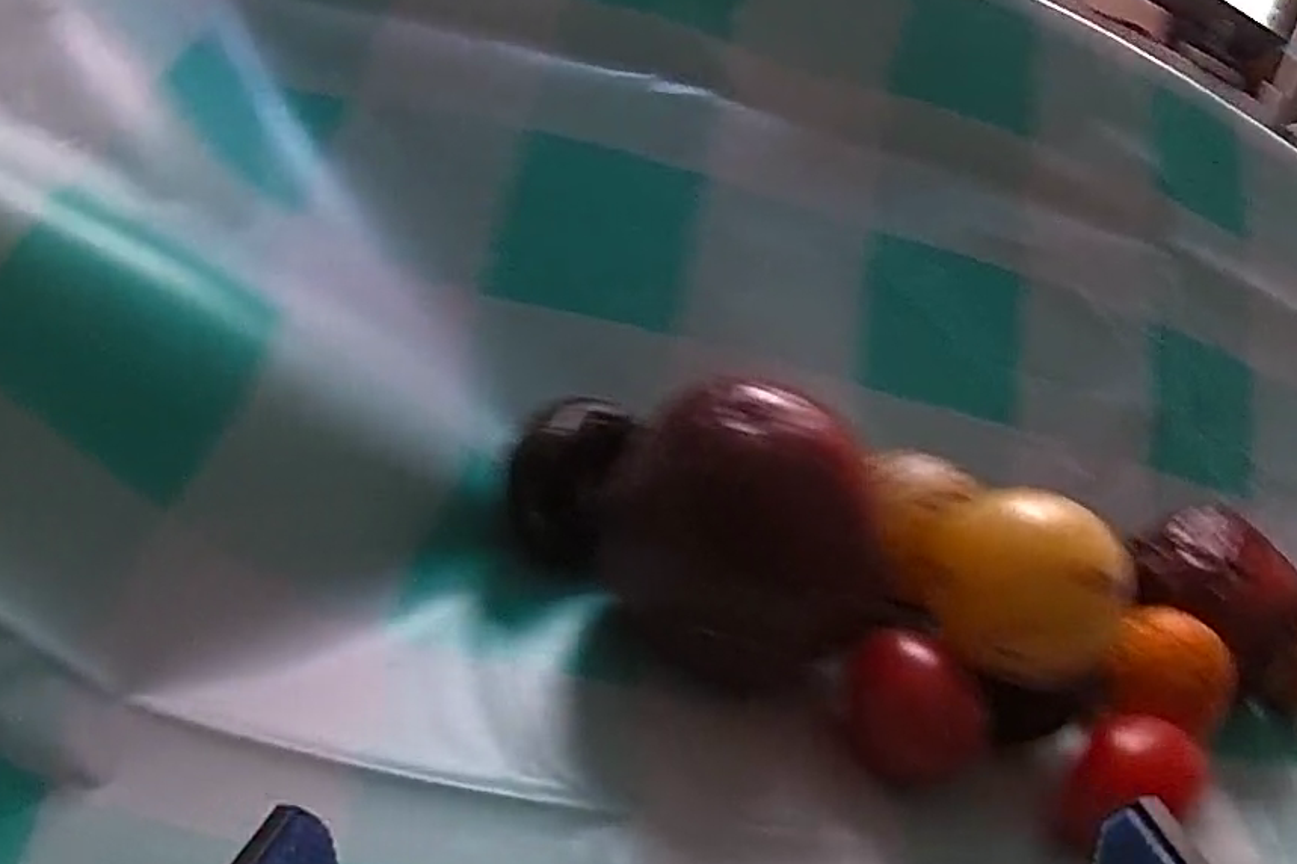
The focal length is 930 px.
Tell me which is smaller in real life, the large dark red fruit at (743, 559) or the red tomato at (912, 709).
red tomato
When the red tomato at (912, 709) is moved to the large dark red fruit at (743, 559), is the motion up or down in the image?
up
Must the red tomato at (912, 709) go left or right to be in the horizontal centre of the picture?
left
